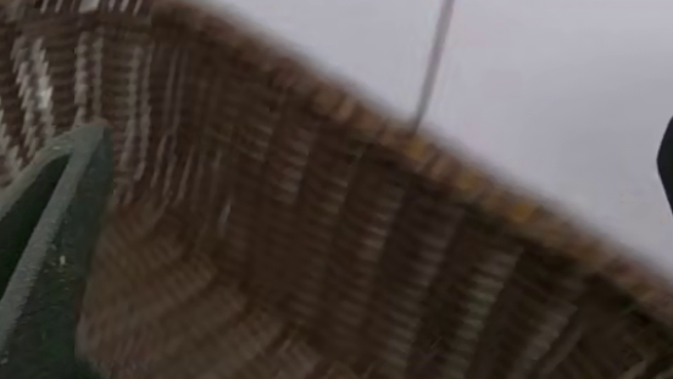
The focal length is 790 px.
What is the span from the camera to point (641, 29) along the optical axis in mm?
209

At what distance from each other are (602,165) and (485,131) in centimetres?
4.0

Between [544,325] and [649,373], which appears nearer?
[649,373]

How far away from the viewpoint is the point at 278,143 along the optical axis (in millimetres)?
302

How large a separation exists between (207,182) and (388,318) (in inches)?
3.95

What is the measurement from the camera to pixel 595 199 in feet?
0.779

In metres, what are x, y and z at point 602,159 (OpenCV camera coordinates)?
(0.077, -0.009, 0.231)

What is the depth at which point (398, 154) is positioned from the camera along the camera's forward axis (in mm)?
265

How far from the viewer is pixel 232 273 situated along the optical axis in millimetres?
340

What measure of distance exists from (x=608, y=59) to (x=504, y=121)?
0.042 m

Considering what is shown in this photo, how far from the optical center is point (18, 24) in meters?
0.316

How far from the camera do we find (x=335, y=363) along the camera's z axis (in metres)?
0.311

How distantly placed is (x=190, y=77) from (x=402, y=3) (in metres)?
0.106

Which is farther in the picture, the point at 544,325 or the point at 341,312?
the point at 341,312

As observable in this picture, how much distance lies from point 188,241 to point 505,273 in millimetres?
157

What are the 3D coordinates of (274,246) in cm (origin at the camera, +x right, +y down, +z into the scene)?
(-2.5, 2.3, 31.9)

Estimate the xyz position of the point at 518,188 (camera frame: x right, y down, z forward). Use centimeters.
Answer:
(5.8, 0.0, 25.5)

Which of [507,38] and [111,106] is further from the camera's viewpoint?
[111,106]

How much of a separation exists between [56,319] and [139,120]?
0.886 ft

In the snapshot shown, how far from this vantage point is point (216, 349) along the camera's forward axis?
0.311 metres

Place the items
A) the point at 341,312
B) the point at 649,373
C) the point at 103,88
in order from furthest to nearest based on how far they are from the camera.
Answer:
the point at 103,88
the point at 341,312
the point at 649,373

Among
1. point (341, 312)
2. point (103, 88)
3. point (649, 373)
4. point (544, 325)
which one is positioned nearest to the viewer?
point (649, 373)

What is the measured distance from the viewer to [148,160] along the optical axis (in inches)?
14.18
